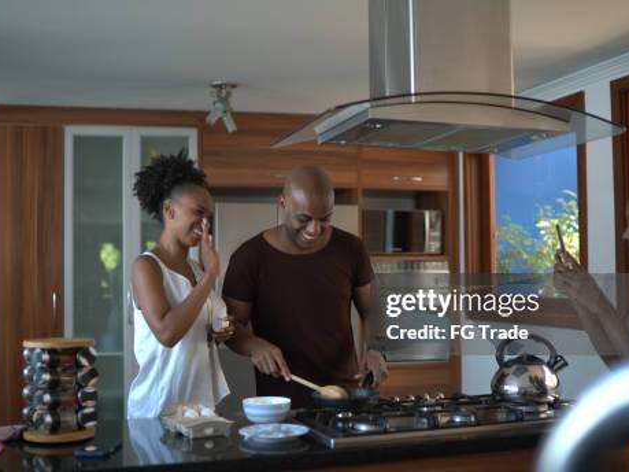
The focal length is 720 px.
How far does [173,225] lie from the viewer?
2.15m

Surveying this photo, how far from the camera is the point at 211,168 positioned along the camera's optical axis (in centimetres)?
475

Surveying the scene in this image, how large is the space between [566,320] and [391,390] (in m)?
1.56

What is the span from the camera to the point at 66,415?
1.68 metres

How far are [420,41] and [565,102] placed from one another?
2.47 metres

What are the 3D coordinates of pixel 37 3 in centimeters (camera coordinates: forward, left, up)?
(281, 109, 92)

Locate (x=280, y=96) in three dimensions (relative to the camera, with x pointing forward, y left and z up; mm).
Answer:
(4488, 215, 869)

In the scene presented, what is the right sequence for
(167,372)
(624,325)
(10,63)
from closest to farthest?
1. (624,325)
2. (167,372)
3. (10,63)

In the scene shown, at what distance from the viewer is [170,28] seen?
317 centimetres

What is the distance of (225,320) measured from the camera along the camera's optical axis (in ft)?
6.71

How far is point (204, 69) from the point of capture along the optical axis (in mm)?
3833

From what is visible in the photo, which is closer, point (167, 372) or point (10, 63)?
point (167, 372)

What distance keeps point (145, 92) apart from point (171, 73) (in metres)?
0.49

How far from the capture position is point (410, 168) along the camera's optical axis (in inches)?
206

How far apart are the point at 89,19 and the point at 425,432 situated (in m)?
2.25

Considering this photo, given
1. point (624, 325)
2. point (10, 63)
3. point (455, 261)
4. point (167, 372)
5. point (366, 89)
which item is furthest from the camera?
point (455, 261)

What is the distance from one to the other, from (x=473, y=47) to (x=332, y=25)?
3.95 ft

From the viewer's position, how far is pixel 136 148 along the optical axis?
185 inches

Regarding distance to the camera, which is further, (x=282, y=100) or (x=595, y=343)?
(x=282, y=100)

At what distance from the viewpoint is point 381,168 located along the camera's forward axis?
5.13m

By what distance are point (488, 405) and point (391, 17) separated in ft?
3.77

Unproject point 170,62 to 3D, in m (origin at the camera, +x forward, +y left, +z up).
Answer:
(3.70, 0.74, 0.90)

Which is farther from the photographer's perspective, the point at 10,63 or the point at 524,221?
the point at 524,221
